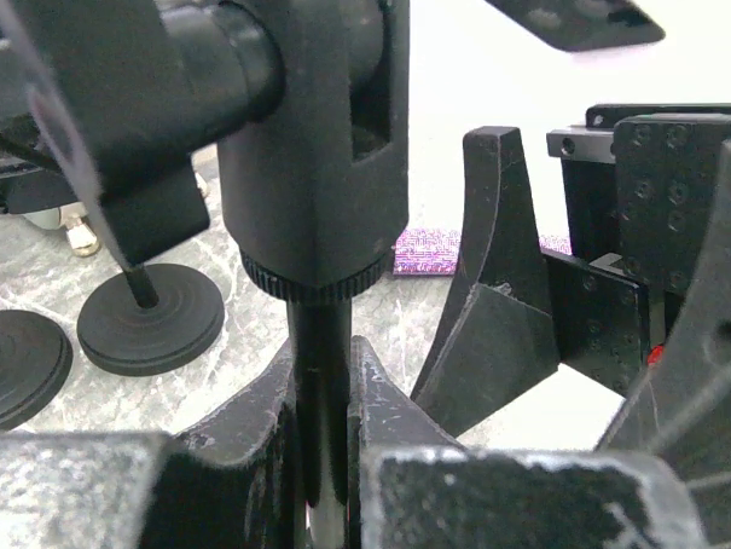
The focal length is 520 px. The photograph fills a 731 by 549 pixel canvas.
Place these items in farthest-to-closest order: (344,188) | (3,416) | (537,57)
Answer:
(537,57) → (3,416) → (344,188)

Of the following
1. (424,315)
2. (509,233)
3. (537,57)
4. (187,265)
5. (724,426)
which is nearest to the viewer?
(724,426)

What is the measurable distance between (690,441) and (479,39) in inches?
26.50

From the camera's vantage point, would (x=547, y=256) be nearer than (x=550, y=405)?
Yes

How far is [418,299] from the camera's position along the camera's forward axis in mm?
458

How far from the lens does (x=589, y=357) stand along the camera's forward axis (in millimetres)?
194

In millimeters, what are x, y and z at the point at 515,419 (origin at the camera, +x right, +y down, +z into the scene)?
(107, 103, 372)

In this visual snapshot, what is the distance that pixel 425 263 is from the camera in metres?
0.47

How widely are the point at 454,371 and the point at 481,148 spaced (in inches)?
3.08

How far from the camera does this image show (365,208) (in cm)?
8.0

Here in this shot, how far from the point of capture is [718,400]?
0.375 feet

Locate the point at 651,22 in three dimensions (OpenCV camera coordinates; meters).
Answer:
(0.078, -0.068, 0.142)

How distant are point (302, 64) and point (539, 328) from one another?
0.525ft

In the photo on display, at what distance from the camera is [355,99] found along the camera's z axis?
0.08 meters

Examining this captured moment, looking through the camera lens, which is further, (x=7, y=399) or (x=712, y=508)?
(x=7, y=399)

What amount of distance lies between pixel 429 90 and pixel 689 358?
28.14 inches

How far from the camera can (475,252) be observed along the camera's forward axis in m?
0.18

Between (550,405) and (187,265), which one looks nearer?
(550,405)

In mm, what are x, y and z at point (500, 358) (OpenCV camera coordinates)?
(50, 31, 193)

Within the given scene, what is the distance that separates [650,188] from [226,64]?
12.7 cm

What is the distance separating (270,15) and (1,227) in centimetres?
55.7

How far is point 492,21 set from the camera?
0.67m

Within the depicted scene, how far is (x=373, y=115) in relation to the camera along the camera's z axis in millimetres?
77
